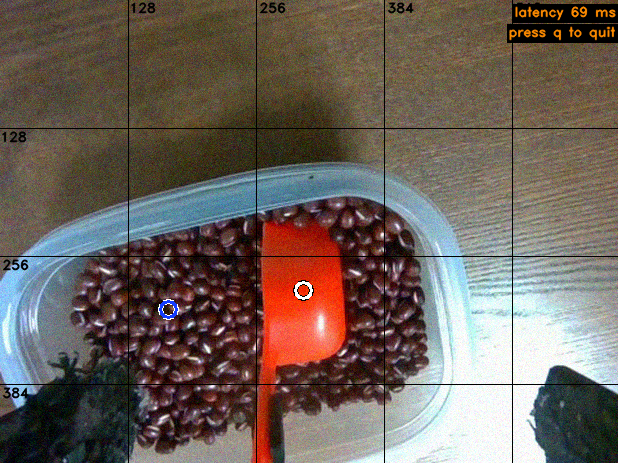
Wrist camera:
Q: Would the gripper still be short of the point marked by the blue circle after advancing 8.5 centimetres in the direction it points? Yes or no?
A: No
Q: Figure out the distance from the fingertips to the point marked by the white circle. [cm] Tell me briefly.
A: Around 5.4 centimetres, I'd say.
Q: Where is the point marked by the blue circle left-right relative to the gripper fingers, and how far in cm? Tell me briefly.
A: Approximately 6.9 centimetres to the left.
